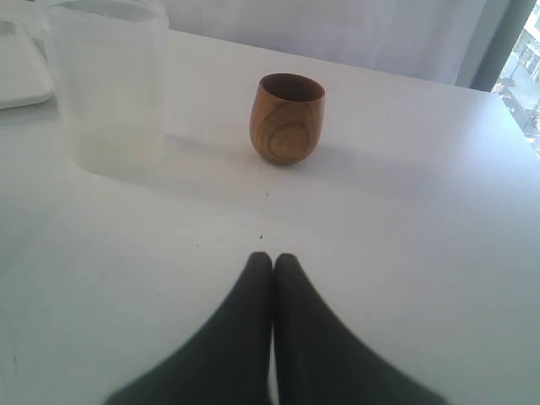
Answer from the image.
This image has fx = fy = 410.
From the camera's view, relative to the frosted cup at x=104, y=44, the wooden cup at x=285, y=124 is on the right.
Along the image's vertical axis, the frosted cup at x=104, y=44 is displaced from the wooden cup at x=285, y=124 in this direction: up.
